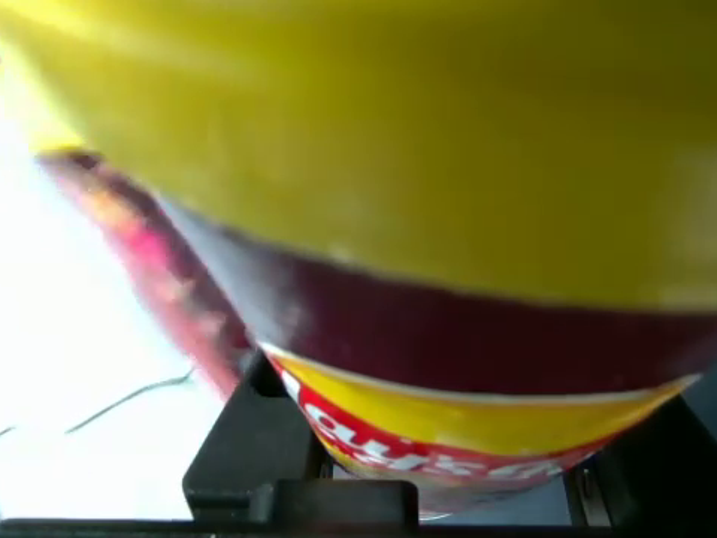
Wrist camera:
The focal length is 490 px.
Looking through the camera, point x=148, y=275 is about 40 centimeters away.
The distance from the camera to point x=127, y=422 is 49 centimeters.
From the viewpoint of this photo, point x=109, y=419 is 50 centimeters away.
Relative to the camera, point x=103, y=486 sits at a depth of 47 centimeters.
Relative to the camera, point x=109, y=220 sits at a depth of 43 centimeters.
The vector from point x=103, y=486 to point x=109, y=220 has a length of 25 centimeters.
